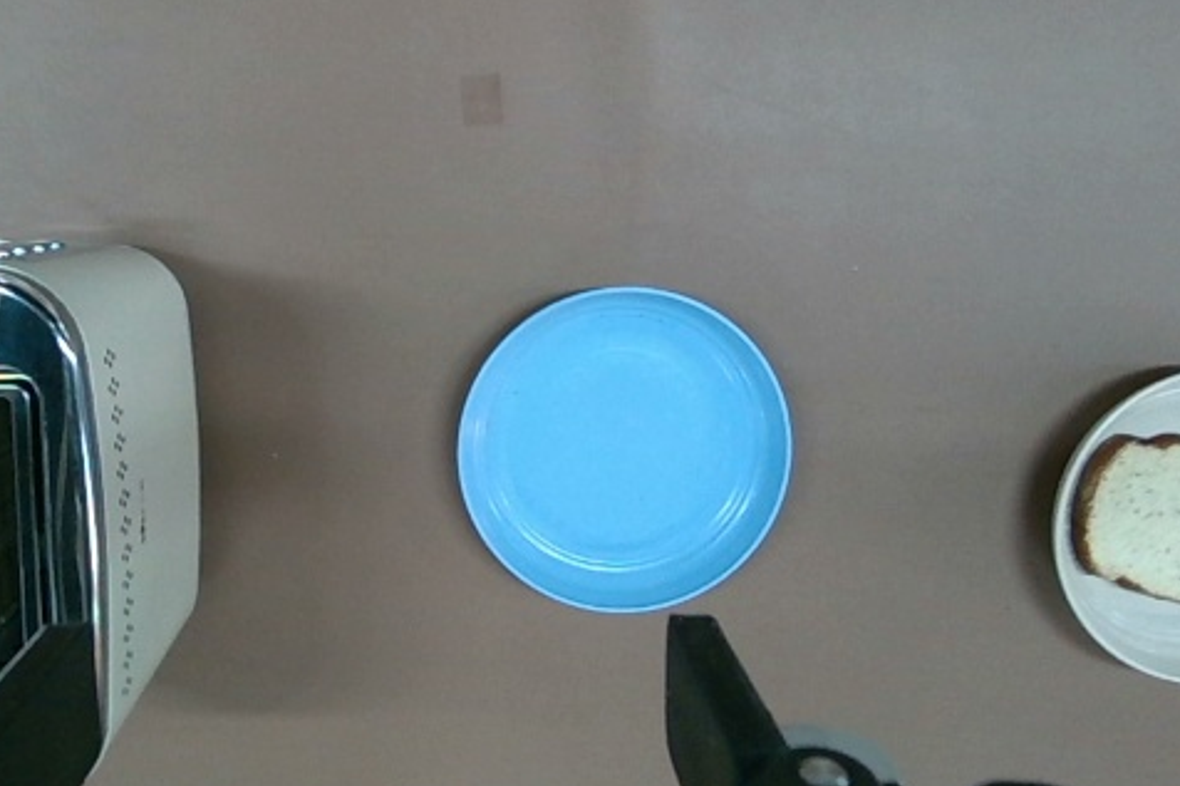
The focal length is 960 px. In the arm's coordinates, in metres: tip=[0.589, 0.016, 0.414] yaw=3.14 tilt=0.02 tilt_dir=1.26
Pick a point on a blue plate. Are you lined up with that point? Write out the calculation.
Blue plate: at (625, 437)
Going straight down, the gripper lands at: (437, 301)
Error right in the picture: about 0.113 m
Error up in the picture: about -0.085 m
Picture right, in the arm's axes = (cos(yaw), sin(yaw)) = (cos(3.14), sin(3.14)) = (-1.000, 0.002)
Picture up, in the arm's axes = (-sin(yaw), cos(yaw)) = (-0.002, -1.000)
Move = error right * picture right + error up * picture up = 0.113 * (-1.000, 0.002) + (-0.085) * (-0.002, -1.000) = (-0.113, 0.085) m
New position = tip + move = (0.589, 0.016) + (-0.113, 0.085) = (0.476, 0.101) m
Distance to move = sqrt((-0.113)^2 + 0.085^2) = 0.141 m
Lined up (within 0.02 m)? 0.141 >= 0.02, so no
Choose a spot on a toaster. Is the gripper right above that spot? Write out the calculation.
Toaster: at (30, 363)
Going straight down, the gripper lands at: (437, 301)
Error right in the picture: about -0.168 m
Error up in the picture: about 0.002 m
Picture right, in the arm's axes = (cos(yaw), sin(yaw)) = (cos(3.14), sin(3.14)) = (-1.000, 0.002)
Picture up, in the arm's axes = (-sin(yaw), cos(yaw)) = (-0.002, -1.000)
Move = error right * picture right + error up * picture up = -0.168 * (-1.000, 0.002) + 0.002 * (-0.002, -1.000) = (0.168, -0.002) m
New position = tip + move = (0.589, 0.016) + (0.168, -0.002) = (0.757, 0.014) m
Distance to move = sqrt(0.168^2 + (-0.002)^2) = 0.168 m
Lined up (within 0.02 m)? 0.168 >= 0.02, so no
